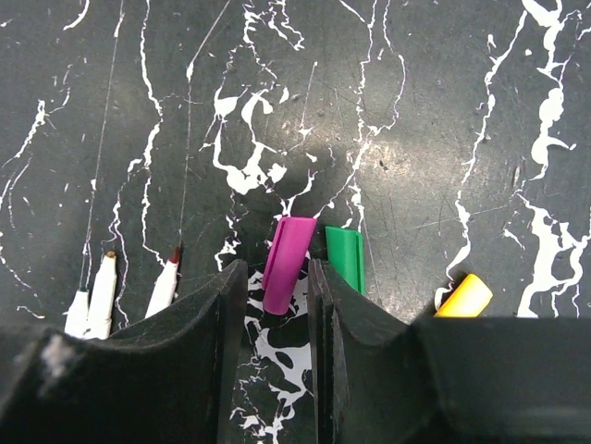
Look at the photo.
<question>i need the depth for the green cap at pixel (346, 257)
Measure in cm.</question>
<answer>14.2 centimeters</answer>
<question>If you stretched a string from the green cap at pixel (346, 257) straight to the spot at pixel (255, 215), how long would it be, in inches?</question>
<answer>1.6 inches</answer>
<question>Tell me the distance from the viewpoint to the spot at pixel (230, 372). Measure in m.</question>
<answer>0.106 meters</answer>
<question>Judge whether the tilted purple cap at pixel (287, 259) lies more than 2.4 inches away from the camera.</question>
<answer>yes</answer>
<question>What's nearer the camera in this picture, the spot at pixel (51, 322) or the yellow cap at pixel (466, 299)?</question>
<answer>the yellow cap at pixel (466, 299)</answer>
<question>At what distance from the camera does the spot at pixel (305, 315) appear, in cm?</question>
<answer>15.7 centimeters</answer>
